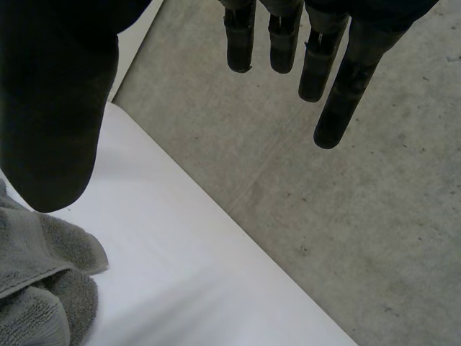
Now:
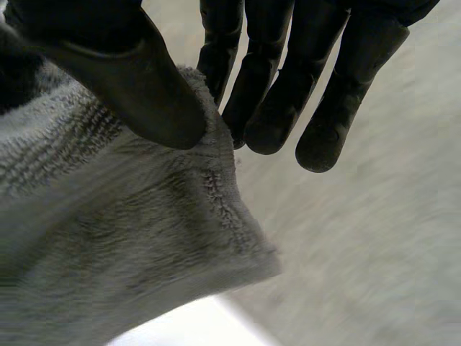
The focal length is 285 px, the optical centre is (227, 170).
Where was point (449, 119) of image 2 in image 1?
out of view
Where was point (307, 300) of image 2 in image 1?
[332, 253]
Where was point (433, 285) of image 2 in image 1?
[450, 250]
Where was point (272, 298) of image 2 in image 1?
[301, 248]
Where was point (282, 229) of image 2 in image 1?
[315, 191]
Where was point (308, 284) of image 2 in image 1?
[335, 239]
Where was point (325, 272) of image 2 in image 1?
[351, 231]
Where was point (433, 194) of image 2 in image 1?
out of view
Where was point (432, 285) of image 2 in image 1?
[449, 250]
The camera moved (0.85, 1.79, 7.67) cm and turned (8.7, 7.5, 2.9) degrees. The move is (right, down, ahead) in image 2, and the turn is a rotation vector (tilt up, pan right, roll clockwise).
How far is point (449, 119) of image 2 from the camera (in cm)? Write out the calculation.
Same point in image 1: out of view, so can't triangulate
Depth ≈ 50.5 cm
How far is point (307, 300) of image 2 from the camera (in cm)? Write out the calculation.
Same point in image 1: (332, 253)
Lens distortion: small
With the camera's turn undone = (332, 253) rotated by (-8.7, -7.5, -2.9) degrees = (301, 293)
Parallax in y = 293 - 300 = -7 px, too small to triangulate
Depth ≈ 55.8 cm
